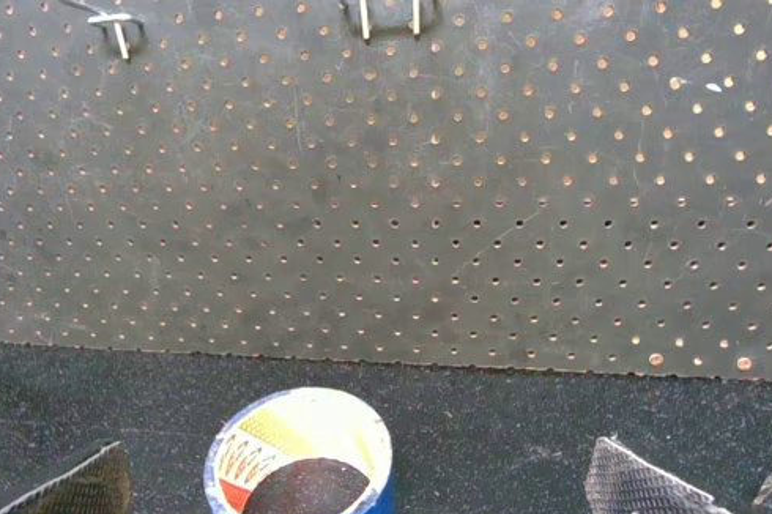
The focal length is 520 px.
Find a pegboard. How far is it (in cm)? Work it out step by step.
Pixel: (542, 188)
Endpoints: (362, 41), (362, 358)
Apparent size = 358 - 41 = 317 px
True size ~ 20.8 cm
Distance = focal length * true size / apparent size = 520 * 20.8 / 317 = 34.1 cm
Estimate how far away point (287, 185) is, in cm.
33.9
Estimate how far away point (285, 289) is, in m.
0.37
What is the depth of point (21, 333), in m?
0.43
